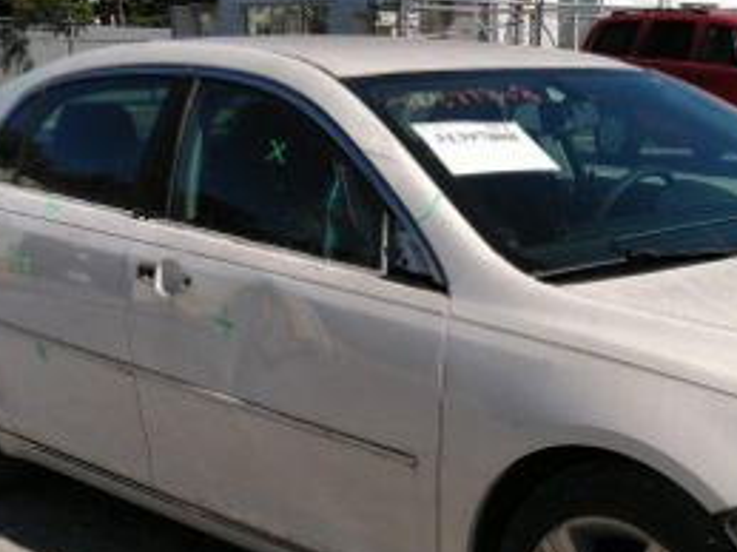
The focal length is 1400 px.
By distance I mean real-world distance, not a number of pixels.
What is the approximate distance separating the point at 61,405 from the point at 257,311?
111 cm

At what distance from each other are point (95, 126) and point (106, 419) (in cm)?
93

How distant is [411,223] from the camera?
338 cm

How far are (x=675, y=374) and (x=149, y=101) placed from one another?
213 centimetres

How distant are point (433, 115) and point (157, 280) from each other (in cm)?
92

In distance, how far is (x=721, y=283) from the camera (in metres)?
3.14

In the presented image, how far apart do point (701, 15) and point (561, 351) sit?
15098 mm

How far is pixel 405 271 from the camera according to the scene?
337 cm

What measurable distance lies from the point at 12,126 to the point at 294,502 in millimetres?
1963

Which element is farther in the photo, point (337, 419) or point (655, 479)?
point (337, 419)

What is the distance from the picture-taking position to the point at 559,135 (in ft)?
12.4

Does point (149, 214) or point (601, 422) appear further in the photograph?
point (149, 214)

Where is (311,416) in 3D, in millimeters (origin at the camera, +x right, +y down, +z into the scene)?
(-140, 352, 3521)

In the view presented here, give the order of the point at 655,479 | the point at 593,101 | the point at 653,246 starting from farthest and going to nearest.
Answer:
the point at 593,101 > the point at 653,246 > the point at 655,479

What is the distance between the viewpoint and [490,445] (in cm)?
307

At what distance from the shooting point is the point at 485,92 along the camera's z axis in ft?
12.7

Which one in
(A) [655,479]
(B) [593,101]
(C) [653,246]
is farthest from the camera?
(B) [593,101]

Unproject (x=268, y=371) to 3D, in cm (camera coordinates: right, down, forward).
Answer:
(-25, 25, 364)

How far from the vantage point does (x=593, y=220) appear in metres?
3.49

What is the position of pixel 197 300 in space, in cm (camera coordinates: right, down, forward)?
(-45, 7, 385)

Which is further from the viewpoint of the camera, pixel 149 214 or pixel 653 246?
pixel 149 214

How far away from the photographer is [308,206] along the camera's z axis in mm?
3686

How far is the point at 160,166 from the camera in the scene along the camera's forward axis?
4.18 meters
